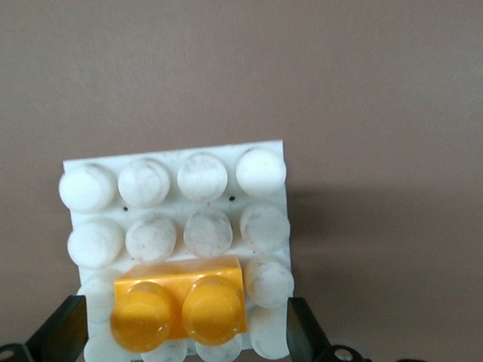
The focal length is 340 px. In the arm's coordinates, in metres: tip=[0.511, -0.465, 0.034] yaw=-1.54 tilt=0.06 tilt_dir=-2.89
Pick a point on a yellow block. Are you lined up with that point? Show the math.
Yellow block: at (179, 301)
Going straight down, the gripper lands at: (188, 304)
Gap right in the picture: about -0.004 m
Gap up in the picture: about 0.002 m
Picture right, in the arm's axes = (cos(yaw), sin(yaw)) = (cos(-1.54), sin(-1.54)) = (0.031, -1.000)
Picture up, in the arm's axes = (-sin(yaw), cos(yaw)) = (1.000, 0.031)
Move = gap right * picture right + gap up * picture up = -0.004 * (0.031, -1.000) + 0.002 * (1.000, 0.031) = (0.002, 0.004) m
New position = tip + move = (0.511, -0.465) + (0.002, 0.004) = (0.513, -0.461) m
Distance to move = sqrt(0.002^2 + 0.004^2) = 0.004 m
Lined up (within 0.02 m)? 0.004 < 0.02, so yes
